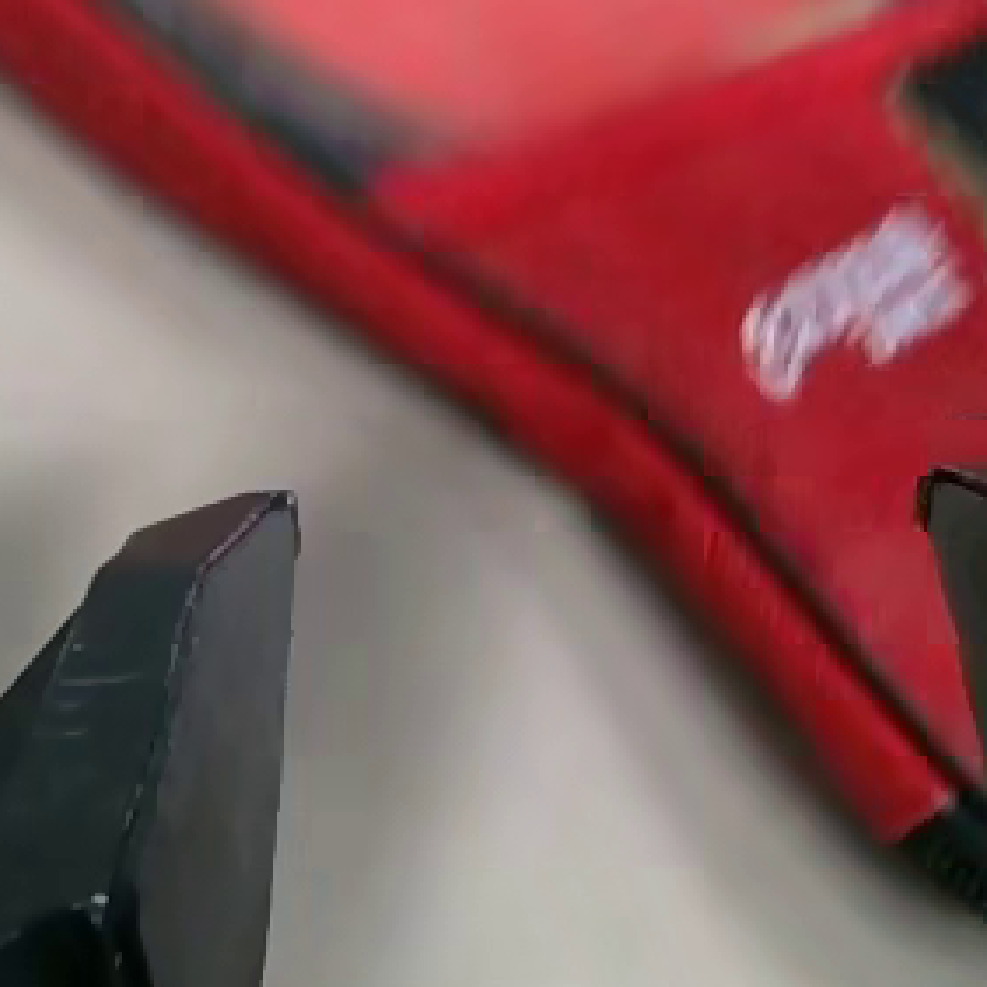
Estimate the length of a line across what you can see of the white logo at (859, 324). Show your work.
Physical size ≈ 1.7 cm
Opposite edges: (819, 260), (884, 364)
Size in pixels = sqrt((884 - 819)^2 + (364 - 260)^2) = 123 px
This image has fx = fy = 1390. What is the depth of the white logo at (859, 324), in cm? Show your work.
Depth = focal length * physical size / size in pixels = 1390 * 1.7 / 123 = 19.2 cm
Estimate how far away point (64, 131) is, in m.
0.154
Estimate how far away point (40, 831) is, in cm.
6.4
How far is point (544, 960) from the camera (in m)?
0.129
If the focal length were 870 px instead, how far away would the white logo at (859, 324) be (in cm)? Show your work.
Depth = focal length * physical size / size in pixels = 870 * 1.7 / 123 = 12.0 cm
